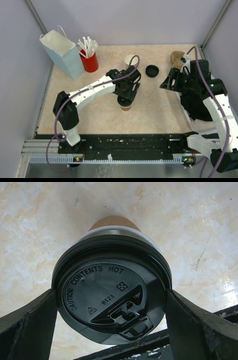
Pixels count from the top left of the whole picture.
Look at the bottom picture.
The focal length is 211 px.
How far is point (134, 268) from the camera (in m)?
0.13
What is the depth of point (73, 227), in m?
0.26
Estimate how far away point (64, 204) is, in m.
0.24
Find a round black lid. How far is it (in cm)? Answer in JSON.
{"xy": [112, 292], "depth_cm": 14.4}
